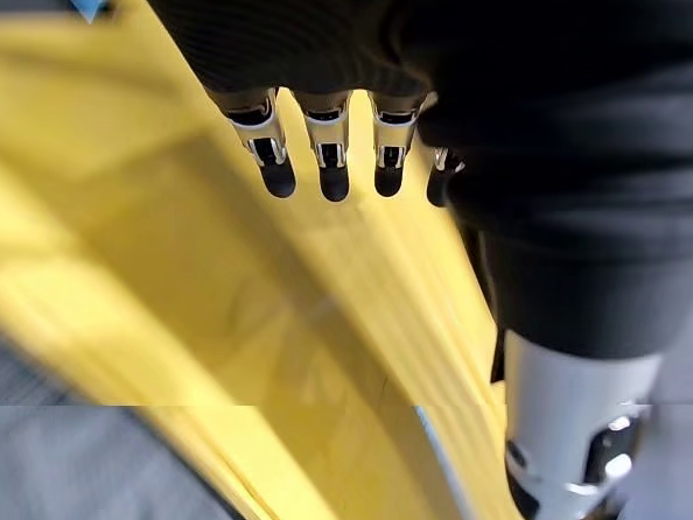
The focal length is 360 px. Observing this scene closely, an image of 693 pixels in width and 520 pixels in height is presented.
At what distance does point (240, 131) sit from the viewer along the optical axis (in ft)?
0.499

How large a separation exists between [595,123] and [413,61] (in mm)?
30

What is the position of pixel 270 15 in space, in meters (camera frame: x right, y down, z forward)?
(-0.015, -0.048, 0.076)

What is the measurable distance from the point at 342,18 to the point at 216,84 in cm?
4.8

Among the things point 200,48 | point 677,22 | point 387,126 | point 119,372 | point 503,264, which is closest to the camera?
point 677,22

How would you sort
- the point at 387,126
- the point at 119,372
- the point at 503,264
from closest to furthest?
the point at 503,264 < the point at 387,126 < the point at 119,372

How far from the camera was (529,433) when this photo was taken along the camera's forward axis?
0.075 meters

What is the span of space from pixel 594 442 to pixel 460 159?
6.1 cm

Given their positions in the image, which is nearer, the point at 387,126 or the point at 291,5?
the point at 291,5

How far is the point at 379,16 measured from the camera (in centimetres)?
6.3

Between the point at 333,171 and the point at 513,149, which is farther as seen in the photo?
the point at 333,171

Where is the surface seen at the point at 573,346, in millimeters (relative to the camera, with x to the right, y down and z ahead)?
(39, 15, 62)

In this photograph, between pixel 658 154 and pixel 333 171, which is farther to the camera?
pixel 333 171

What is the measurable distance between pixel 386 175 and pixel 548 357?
15.2 cm

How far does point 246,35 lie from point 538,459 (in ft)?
0.363

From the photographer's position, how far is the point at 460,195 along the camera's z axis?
6.6cm

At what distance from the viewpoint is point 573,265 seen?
5.6 cm

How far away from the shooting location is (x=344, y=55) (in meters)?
0.080

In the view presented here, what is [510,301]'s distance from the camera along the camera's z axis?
0.220 feet

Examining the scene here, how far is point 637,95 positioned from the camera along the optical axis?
0.150 feet

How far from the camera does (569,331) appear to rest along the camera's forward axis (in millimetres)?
61

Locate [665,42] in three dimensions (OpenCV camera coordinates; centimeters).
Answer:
(3.6, -2.5, 4.2)

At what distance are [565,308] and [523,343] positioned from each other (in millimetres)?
12
